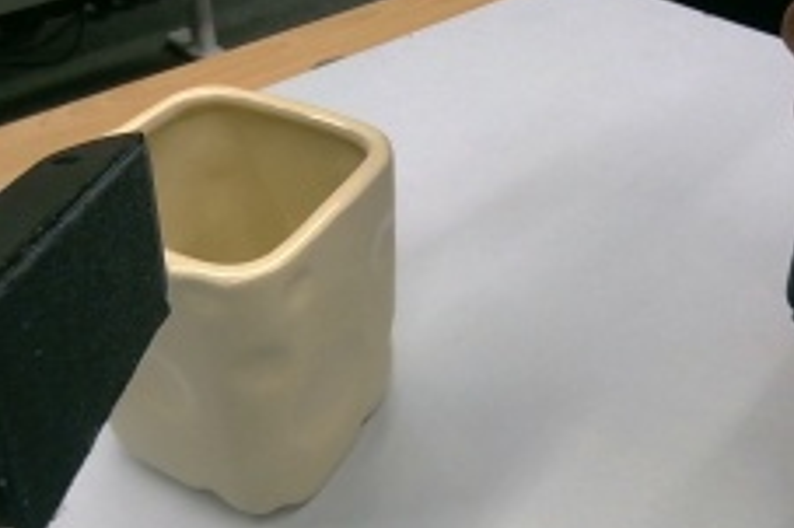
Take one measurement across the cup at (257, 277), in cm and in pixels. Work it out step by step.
Real size: about 13.0 cm
Edge pixels: (246, 512), (266, 96)
Apparent size = sqrt((266 - 246)^2 + (512 - 96)^2) = 416 px
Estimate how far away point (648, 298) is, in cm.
33.0
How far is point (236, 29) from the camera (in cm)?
211.1
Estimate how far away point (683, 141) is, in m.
0.435
